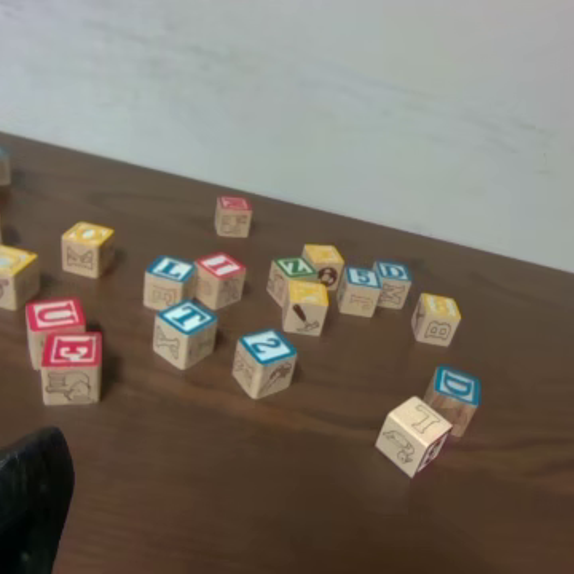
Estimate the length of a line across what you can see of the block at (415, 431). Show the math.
Physical size ≈ 4.1 cm
Edge pixels: (390, 460), (435, 410)
Apparent size = √((435 - 390)² + (460 - 410)²) = 67 px
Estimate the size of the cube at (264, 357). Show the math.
Physical size ≈ 4.3 cm
Edge pixels: (264, 330), (264, 396)
Apparent size = 396 - 330 = 66 px
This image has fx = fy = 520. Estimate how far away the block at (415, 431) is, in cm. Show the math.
Distance from the camera = focal length × physical size / apparent size = 520 × 4.1 / 67 = 31.8 cm
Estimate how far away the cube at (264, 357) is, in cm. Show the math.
Distance from the camera = focal length × physical size / apparent size = 520 × 4.3 / 66 = 33.9 cm
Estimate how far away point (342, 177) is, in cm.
60.6
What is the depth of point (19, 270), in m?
0.35
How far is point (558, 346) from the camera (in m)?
0.49
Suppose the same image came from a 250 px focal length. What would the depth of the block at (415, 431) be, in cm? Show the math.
Distance from the camera = focal length × physical size / apparent size = 250 × 4.1 / 67 = 15.3 cm
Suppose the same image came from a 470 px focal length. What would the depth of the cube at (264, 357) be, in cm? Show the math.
Distance from the camera = focal length × physical size / apparent size = 470 × 4.3 / 66 = 30.6 cm
